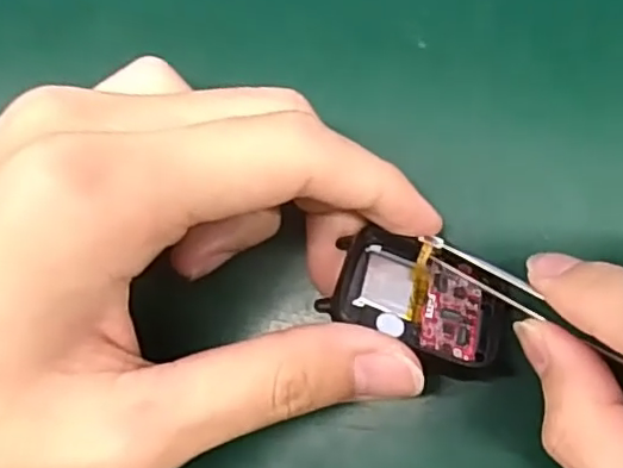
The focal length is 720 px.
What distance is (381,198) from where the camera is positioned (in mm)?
176

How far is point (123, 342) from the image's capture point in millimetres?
164

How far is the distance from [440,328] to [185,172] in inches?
2.88

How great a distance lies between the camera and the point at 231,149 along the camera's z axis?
154mm

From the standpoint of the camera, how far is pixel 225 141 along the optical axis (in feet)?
0.50

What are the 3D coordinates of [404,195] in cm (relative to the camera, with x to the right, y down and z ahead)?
(2.4, -0.9, 18.0)

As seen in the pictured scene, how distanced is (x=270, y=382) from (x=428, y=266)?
55mm

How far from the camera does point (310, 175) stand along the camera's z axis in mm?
163

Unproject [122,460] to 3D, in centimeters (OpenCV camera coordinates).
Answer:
(-3.8, 4.7, 15.2)

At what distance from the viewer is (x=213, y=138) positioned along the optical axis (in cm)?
15.2

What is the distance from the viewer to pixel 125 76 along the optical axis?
0.659 feet

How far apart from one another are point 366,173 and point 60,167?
66mm

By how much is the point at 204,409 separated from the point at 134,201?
46 mm

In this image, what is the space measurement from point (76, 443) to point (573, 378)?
106 millimetres

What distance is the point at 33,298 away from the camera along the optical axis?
145 mm

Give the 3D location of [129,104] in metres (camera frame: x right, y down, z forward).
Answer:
(-0.038, -0.027, 0.167)

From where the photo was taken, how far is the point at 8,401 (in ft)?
0.50
